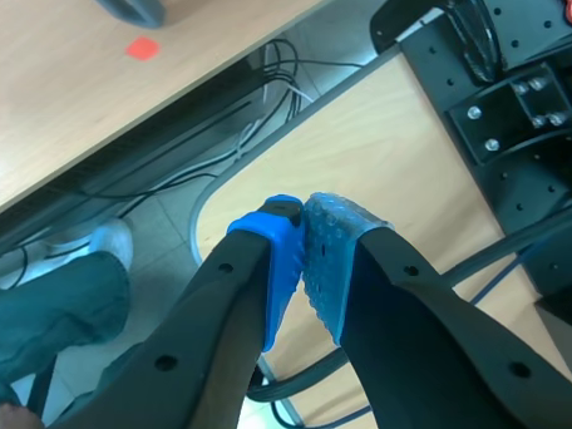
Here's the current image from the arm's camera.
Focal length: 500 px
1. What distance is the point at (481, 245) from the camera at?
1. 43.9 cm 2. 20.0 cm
1
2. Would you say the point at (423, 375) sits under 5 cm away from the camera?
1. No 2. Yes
1
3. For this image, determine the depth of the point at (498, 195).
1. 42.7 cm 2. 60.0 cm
1
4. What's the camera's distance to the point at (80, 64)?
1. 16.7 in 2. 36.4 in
1
